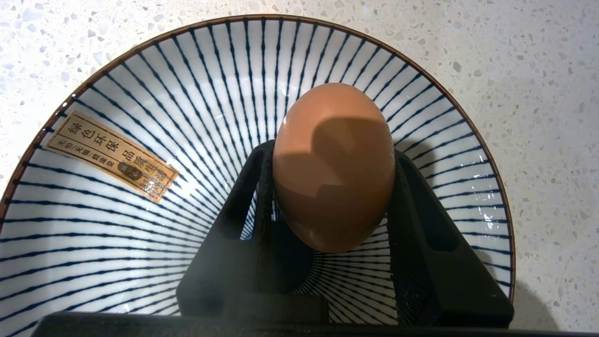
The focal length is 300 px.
8 cm of clearance, enough for the egg?
yes
How far does the camera sit from the plate?
around 10.9 cm
